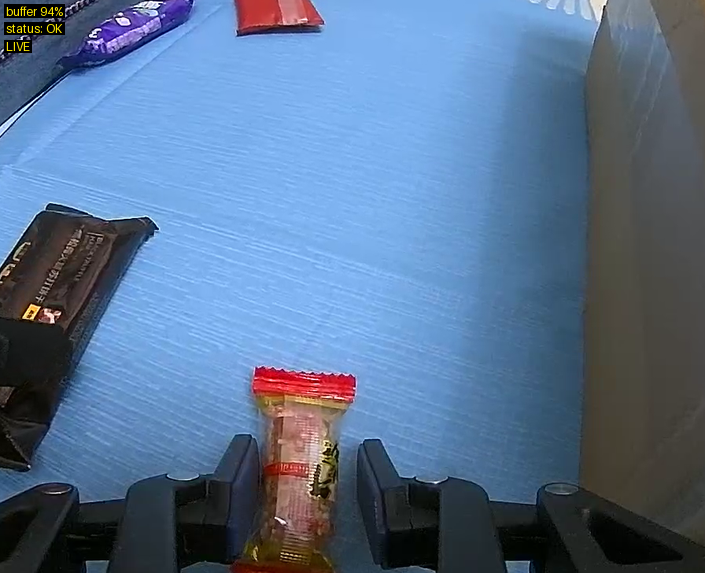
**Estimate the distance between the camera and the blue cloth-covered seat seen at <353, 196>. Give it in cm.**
25.2cm.

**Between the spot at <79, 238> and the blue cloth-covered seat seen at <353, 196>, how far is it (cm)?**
11.5cm.

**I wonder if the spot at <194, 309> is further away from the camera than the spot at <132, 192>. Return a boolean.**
False

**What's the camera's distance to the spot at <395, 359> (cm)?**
19.8cm.

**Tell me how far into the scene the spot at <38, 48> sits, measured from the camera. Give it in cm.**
30.8cm.

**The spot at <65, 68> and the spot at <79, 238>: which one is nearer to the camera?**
The spot at <79, 238>.

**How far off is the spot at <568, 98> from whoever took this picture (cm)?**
32.6cm.

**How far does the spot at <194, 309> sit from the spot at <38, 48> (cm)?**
23.2cm.

